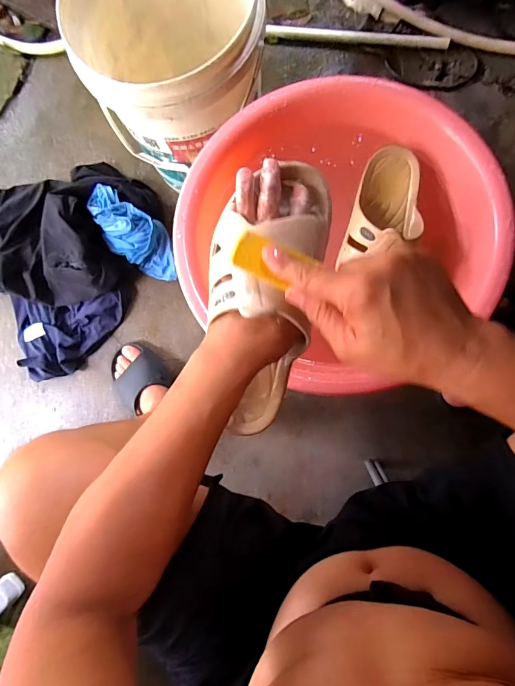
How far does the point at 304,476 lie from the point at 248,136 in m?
0.665

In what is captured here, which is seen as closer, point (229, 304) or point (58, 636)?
point (58, 636)

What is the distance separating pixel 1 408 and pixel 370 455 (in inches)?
33.51

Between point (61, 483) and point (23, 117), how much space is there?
1029 mm

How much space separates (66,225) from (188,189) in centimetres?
39.6

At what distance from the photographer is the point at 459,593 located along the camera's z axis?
356 millimetres

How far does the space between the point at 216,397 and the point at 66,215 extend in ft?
2.269

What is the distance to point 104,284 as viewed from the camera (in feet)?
2.720

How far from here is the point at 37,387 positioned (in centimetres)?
89.4

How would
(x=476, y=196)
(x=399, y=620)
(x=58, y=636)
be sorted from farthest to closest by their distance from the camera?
(x=476, y=196)
(x=399, y=620)
(x=58, y=636)

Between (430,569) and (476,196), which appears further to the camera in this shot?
(476,196)

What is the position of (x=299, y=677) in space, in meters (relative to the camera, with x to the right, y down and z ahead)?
(0.032, 0.256, 0.287)

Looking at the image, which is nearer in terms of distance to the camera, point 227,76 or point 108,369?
point 227,76

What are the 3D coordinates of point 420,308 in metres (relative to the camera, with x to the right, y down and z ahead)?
(0.112, -0.024, 0.260)

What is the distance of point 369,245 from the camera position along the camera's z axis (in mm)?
537

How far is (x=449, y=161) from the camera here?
55.2cm

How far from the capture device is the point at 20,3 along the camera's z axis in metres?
0.915

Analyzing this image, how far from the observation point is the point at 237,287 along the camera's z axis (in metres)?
0.345

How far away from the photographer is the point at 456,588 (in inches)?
14.20

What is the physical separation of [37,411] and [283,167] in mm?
828

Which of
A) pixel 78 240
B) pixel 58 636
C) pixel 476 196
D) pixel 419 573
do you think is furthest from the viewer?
pixel 78 240

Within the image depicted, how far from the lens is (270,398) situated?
408 mm

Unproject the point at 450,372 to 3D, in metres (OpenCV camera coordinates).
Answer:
(0.132, 0.020, 0.257)
